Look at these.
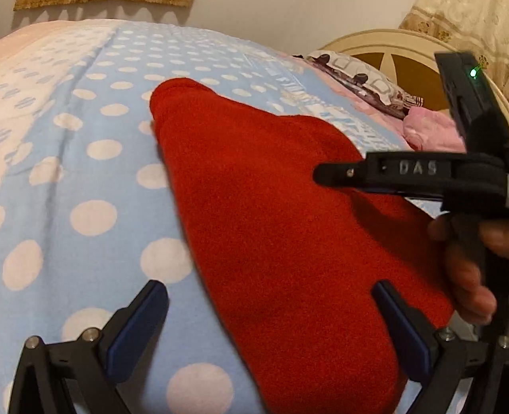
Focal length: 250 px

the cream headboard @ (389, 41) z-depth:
997 millimetres.
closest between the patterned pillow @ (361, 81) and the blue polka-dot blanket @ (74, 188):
The blue polka-dot blanket.
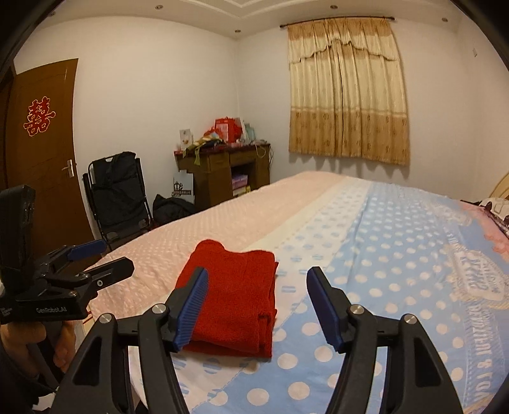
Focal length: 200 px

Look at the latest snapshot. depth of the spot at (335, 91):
1738 millimetres.
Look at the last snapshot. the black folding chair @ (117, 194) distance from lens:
1453 millimetres.
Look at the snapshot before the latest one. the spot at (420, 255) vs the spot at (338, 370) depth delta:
58 millimetres.
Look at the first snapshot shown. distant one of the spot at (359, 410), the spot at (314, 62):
The spot at (314, 62).
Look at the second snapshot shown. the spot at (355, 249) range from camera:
487 millimetres.
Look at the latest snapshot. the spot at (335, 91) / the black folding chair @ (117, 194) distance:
2512 millimetres.
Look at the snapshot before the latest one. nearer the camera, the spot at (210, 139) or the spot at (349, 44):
The spot at (210, 139).
